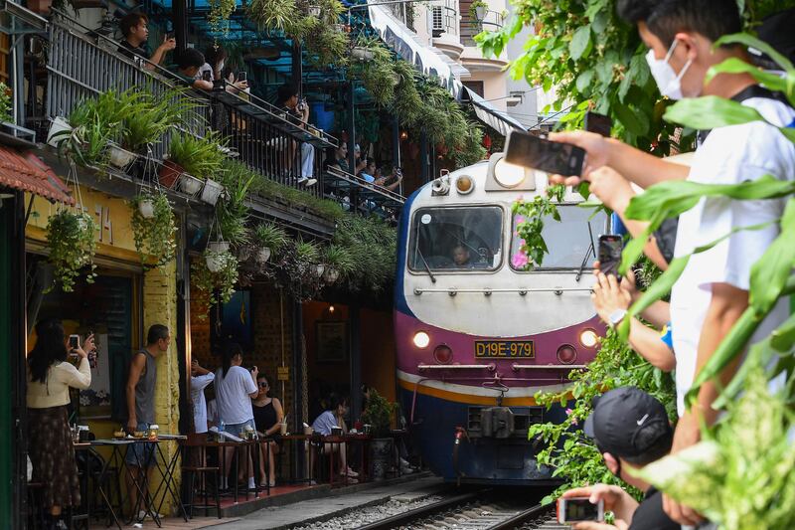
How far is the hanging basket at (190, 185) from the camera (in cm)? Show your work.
Endpoints: (179, 180), (200, 190)
True size ≈ 21.9 cm
Size in the image = sqrt((200 - 179)^2 + (190 - 180)^2) = 23 px
Focal length ≈ 1350 px
Distance = focal length * true size / size in the image = 1350 * 21.9 / 23 = 1285.4 cm
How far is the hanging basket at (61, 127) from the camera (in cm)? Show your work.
Endpoints: (65, 118), (49, 144)
True size ≈ 24.3 cm
Size in the image = sqrt((65 - 49)^2 + (144 - 118)^2) = 31 px
Distance = focal length * true size / size in the image = 1350 * 24.3 / 31 = 1058.2 cm
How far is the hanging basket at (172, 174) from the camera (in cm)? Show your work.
Endpoints: (175, 162), (162, 186)
True size ≈ 24.8 cm
Size in the image = sqrt((175 - 162)^2 + (186 - 162)^2) = 27 px
Distance = focal length * true size / size in the image = 1350 * 24.8 / 27 = 1240.0 cm
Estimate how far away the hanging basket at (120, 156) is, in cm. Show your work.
Endpoints: (109, 148), (135, 159)
True size ≈ 23.4 cm
Size in the image = sqrt((135 - 109)^2 + (159 - 148)^2) = 28 px
Distance = focal length * true size / size in the image = 1350 * 23.4 / 28 = 1128.2 cm
